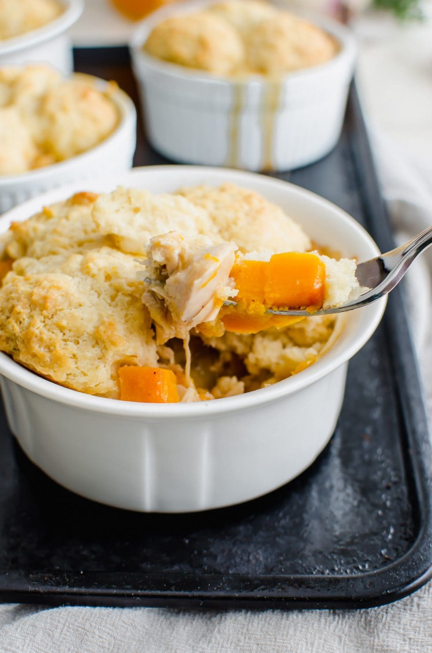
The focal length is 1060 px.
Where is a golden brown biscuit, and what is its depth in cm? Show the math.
Pixel: (248, 219)
Endpoints: (183, 189), (308, 249)
Size in pixels = sqrt((308 - 183)**2 + (249 - 189)**2) = 139 px
True size ~ 4.4 cm
Distance from the camera = focal length * true size / size in pixels = 1060 * 4.4 / 139 = 33.6 cm
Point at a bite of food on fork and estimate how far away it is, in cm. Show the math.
Pixel: (238, 286)
Endpoints: (146, 286), (359, 286)
Size in pixels = 359 - 146 = 213 px
True size ~ 5.9 cm
Distance from the camera = focal length * true size / size in pixels = 1060 * 5.9 / 213 = 29.4 cm
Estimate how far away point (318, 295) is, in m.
0.293
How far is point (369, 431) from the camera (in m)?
0.356
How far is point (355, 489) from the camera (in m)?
0.335
